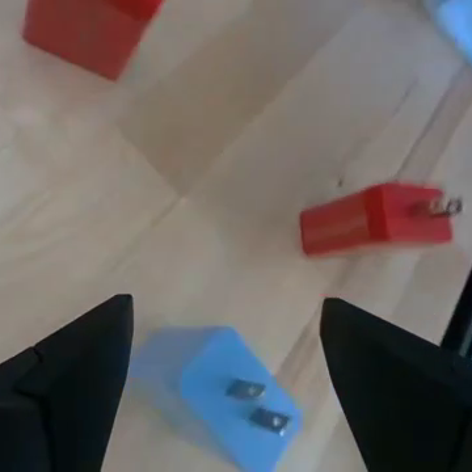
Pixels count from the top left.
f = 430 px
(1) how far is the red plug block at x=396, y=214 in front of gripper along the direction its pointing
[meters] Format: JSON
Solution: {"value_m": 0.085}
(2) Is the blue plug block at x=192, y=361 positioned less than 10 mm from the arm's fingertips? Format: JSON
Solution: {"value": false}
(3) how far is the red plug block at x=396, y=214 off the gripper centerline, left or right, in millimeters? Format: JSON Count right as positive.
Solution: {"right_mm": 83}
